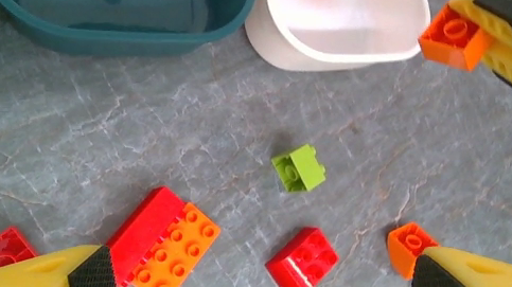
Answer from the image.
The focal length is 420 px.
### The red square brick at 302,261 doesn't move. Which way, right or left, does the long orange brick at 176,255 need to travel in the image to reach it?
right

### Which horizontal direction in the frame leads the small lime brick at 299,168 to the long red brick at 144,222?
left

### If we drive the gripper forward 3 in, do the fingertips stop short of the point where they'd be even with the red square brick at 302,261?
yes

